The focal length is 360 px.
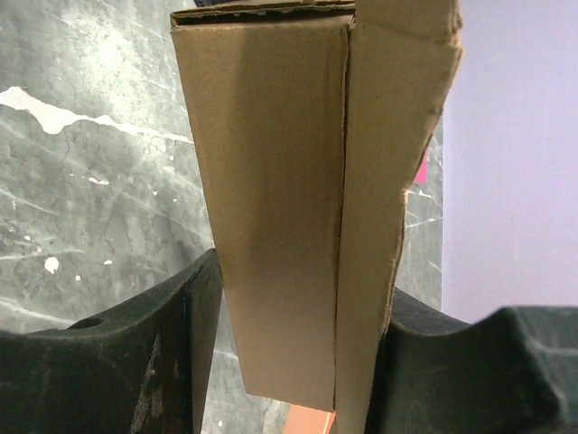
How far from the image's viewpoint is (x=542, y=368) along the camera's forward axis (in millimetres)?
34

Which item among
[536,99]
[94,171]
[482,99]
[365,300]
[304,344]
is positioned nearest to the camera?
[365,300]

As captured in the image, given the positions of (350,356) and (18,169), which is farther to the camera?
(18,169)

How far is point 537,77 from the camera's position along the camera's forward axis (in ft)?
1.775

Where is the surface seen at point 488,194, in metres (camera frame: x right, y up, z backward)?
(0.315, 0.032, -0.578)

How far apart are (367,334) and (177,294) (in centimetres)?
5.1

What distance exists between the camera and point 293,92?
9.2cm

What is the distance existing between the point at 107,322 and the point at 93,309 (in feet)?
0.510

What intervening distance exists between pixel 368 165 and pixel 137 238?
189 mm

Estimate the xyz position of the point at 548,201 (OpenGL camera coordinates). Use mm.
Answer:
(375, 20, -521)

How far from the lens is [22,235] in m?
0.181

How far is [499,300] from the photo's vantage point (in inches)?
21.94

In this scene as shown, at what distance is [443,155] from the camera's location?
0.625 meters

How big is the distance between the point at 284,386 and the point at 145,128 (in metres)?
0.176

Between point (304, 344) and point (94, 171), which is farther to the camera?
point (94, 171)

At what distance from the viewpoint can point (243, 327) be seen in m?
0.152

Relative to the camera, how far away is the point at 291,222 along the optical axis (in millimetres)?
115

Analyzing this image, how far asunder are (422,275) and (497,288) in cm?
12.8

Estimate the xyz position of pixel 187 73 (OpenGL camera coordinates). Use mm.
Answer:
(-30, 39, -99)

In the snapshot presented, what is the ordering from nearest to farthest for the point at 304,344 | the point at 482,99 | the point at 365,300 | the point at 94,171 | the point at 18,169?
1. the point at 365,300
2. the point at 304,344
3. the point at 18,169
4. the point at 94,171
5. the point at 482,99

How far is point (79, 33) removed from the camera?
0.660ft

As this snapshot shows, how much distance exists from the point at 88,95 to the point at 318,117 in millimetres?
173

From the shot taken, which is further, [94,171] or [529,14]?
[529,14]
